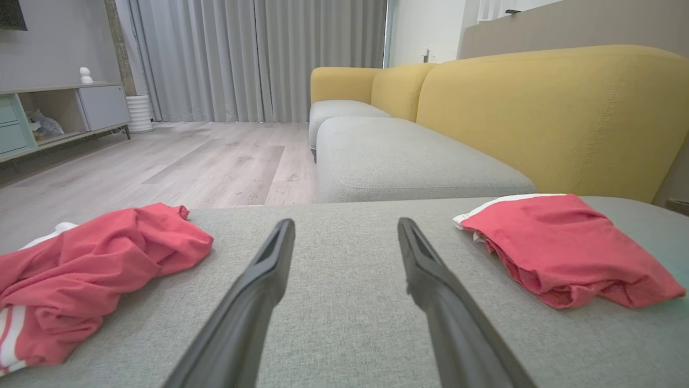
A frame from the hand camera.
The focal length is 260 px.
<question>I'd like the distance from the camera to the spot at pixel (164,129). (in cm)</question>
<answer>283.9cm</answer>
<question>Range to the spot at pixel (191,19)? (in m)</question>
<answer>2.905m</answer>
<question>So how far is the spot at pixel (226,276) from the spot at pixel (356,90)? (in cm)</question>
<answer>270.0cm</answer>
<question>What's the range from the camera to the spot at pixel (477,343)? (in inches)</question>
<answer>2.5in</answer>
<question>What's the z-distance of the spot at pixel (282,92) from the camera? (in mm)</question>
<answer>3345mm</answer>
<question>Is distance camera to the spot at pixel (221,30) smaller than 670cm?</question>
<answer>yes</answer>
